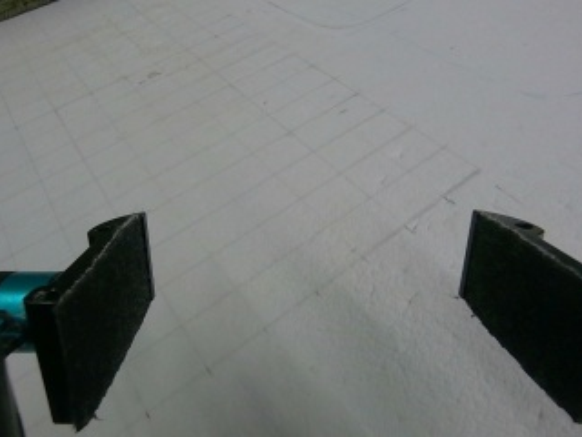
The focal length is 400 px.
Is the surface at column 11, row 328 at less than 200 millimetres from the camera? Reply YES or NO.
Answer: YES.
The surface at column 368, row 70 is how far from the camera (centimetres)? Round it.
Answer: About 23 centimetres.
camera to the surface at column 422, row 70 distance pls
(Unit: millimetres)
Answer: About 230 millimetres.
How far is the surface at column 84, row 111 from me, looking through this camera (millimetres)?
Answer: About 230 millimetres.
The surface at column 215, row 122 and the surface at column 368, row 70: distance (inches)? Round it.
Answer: About 4 inches.
